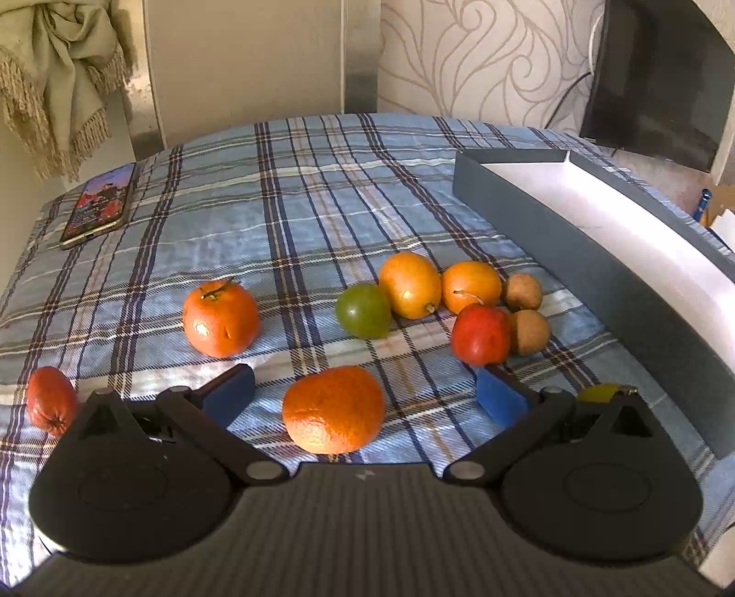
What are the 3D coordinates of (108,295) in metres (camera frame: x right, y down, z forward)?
(-0.179, 0.005, 0.189)

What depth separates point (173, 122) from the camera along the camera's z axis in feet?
1.364

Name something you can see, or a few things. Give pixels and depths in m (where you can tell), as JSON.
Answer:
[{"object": "phone", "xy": [98, 207], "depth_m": 0.269}, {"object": "fringed cloth", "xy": [59, 78]}, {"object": "small red fruit", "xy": [50, 405]}, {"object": "rough orange", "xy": [333, 409], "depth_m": 0.115}, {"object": "green fruit", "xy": [362, 310], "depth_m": 0.166}, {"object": "dark screen", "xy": [662, 78]}]

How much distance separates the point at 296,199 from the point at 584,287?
0.754 ft

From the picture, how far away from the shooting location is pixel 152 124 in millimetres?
399

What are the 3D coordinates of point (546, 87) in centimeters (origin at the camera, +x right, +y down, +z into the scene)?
(38.3, -42.8, 56.5)

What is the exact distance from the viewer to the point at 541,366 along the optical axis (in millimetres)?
159

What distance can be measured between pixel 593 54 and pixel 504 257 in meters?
0.637

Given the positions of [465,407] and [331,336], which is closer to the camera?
[465,407]

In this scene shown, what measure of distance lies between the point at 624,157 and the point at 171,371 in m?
1.108

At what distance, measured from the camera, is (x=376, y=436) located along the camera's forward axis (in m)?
0.133

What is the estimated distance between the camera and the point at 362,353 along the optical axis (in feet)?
0.551

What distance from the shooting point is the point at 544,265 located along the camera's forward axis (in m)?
0.216

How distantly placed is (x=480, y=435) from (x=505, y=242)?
0.159 metres

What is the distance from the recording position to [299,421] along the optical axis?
114mm

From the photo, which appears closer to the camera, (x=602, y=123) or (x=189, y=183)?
(x=189, y=183)

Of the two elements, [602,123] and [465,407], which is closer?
[465,407]

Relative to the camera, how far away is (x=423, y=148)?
377mm
